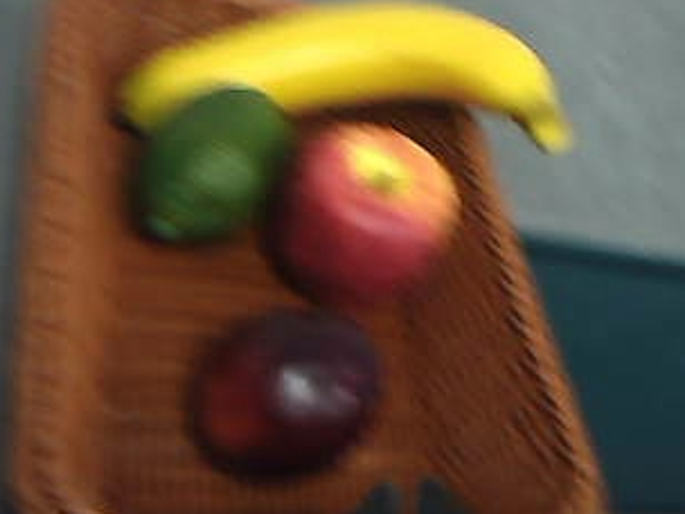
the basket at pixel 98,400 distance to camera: 36.4cm
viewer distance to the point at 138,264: 41.6cm
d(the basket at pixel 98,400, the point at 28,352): 5.4cm
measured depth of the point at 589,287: 52.4cm
